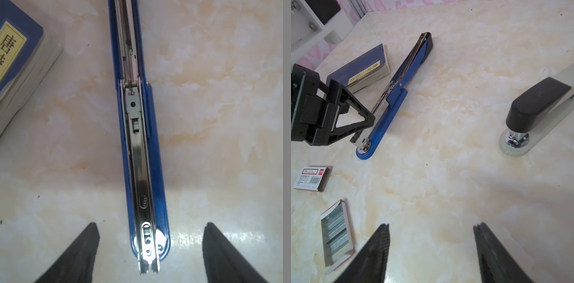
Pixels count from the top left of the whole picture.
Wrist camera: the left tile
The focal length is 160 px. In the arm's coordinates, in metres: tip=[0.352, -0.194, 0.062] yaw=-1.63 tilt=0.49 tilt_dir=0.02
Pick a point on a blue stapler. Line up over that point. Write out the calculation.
Blue stapler: pixel (140, 157)
Where the gripper would land: (150, 212)
Error right in the image: about -0.007 m
Error up in the image: about 0.040 m
Image right, in the arm's axes = (cos(yaw), sin(yaw)) = (cos(-1.63), sin(-1.63)) = (-0.059, -0.998)
Image up, in the arm's axes = (-sin(yaw), cos(yaw)) = (0.998, -0.059)
Move = error right * image right + error up * image up = -0.007 * (-0.059, -0.998) + 0.040 * (0.998, -0.059) = (0.040, 0.005) m
New position = tip + move = (0.352, -0.194) + (0.040, 0.005) = (0.392, -0.189) m
Length of the move = sqrt(0.040^2 + 0.005^2) = 0.040 m
Lined up already (within 0.02 m)? 0.040 >= 0.02, so no
